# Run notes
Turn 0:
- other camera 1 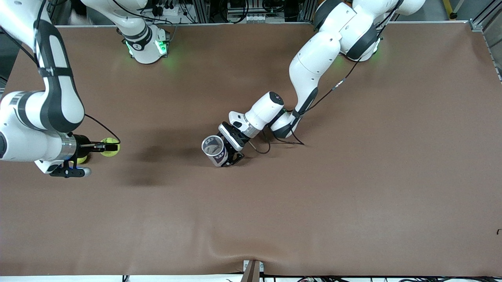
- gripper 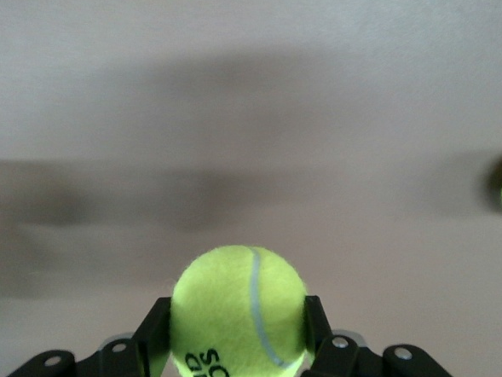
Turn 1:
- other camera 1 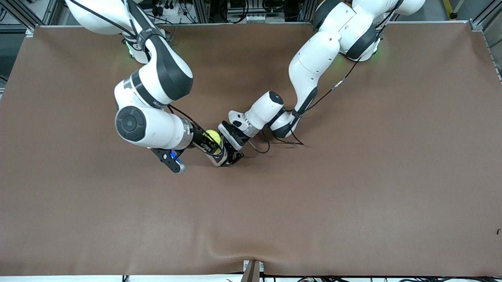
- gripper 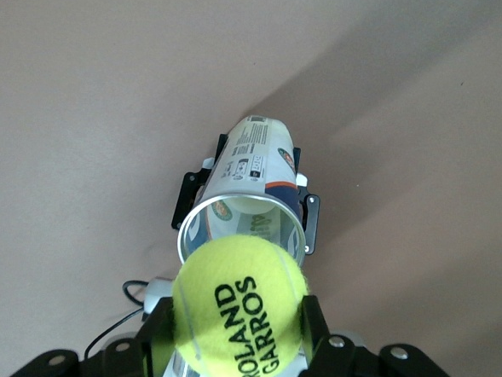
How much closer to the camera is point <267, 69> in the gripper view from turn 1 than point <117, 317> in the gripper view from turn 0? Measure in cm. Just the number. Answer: 9.8
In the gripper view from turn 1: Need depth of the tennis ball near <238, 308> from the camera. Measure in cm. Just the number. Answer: 12.9
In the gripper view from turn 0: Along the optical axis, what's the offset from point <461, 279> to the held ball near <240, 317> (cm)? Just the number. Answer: -22.1
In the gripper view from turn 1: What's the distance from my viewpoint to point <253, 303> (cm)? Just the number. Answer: 13.0
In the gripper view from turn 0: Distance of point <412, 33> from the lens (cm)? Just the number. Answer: 25.9
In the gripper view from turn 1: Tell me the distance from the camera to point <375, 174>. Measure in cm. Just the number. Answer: 39.6
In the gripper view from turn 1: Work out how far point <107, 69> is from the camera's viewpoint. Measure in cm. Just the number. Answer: 35.2
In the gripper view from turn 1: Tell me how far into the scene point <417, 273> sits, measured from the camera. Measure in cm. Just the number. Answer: 46.3
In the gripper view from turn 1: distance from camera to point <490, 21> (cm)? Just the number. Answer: 31.7
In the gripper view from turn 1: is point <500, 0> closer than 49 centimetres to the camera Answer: Yes.
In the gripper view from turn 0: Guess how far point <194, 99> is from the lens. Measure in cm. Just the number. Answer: 30.8
